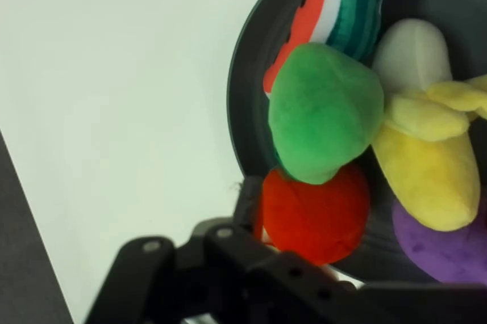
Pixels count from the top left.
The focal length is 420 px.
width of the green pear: 5.9 cm.
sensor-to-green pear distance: 20.3 cm.
